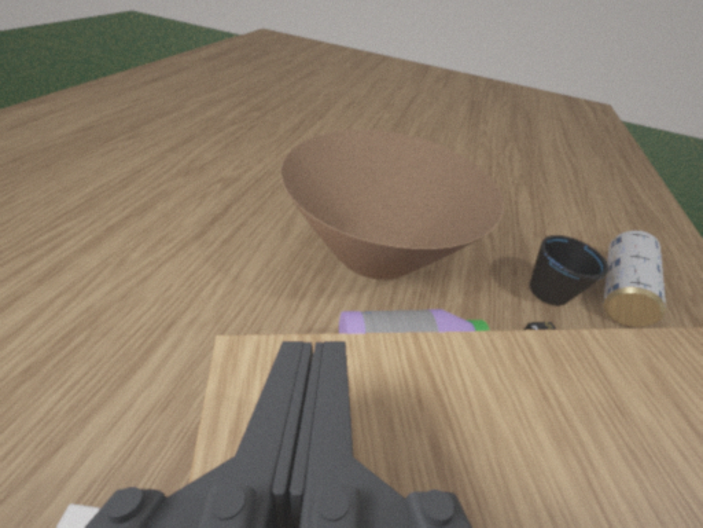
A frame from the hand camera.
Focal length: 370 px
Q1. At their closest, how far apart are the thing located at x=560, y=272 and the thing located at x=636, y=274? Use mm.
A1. 21 mm

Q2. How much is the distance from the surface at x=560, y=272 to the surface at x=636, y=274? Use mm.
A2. 94 mm

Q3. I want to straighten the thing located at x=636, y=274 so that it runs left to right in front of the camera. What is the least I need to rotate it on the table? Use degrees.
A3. 58 degrees

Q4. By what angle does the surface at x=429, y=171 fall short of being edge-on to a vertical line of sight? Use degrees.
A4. 32 degrees

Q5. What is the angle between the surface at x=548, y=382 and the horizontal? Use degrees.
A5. 0 degrees

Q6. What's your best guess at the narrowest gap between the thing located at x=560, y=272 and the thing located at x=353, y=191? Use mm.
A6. 74 mm

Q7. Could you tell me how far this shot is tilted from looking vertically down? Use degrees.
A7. 48 degrees

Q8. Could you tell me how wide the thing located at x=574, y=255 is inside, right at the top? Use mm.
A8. 62 mm

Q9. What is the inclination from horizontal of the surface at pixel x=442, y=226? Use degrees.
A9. 56 degrees

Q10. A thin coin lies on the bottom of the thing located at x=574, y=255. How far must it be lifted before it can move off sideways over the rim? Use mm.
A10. 55 mm

